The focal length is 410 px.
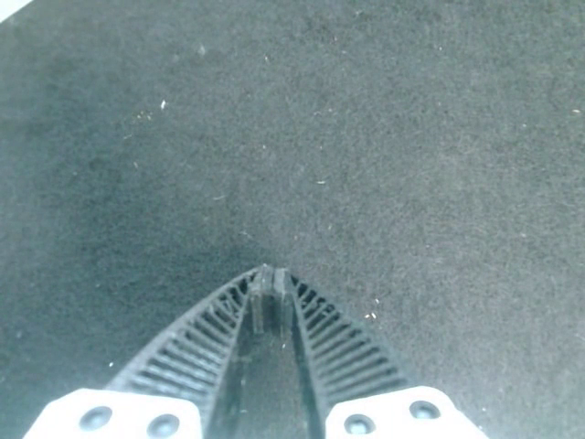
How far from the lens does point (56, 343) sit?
0.151 m

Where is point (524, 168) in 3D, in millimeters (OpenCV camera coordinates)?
(86, -17, 152)

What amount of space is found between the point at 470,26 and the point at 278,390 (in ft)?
0.506

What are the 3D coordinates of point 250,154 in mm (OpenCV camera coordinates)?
(-15, -23, 158)

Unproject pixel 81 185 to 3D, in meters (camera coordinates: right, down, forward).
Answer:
(-0.080, -0.011, 0.160)

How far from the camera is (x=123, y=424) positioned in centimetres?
6.8

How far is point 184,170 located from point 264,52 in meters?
0.056

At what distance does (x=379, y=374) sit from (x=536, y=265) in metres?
0.095

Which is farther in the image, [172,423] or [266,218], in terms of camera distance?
[266,218]

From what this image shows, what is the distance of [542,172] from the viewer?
152mm

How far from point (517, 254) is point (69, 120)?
17.6 centimetres

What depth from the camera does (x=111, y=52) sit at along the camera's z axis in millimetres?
167

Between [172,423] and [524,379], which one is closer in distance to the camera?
[172,423]

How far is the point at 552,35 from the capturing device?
15.9 centimetres

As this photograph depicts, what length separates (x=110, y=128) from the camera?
16.2 cm

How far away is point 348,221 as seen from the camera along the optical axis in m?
0.153

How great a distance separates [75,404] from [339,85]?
0.439 ft

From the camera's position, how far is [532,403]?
0.141 metres

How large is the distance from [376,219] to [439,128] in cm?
4.2

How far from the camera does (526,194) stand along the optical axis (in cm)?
15.1
